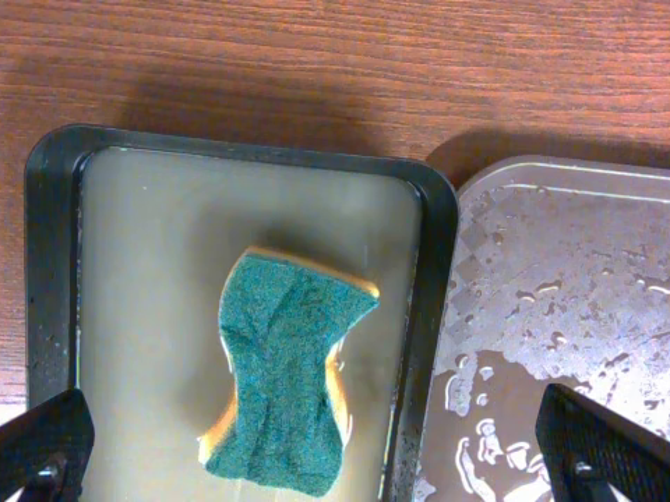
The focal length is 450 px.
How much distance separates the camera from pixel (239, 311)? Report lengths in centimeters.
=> Roughly 21.2 centimeters.
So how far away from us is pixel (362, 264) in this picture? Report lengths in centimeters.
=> About 24.0 centimeters.
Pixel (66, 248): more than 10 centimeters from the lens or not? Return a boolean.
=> True
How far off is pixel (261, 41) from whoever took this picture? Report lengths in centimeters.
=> About 22.4 centimeters from the camera.
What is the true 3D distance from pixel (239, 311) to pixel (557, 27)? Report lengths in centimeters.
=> Around 21.4 centimeters, point to point.
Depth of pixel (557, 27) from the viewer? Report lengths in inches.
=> Maybe 9.2 inches.
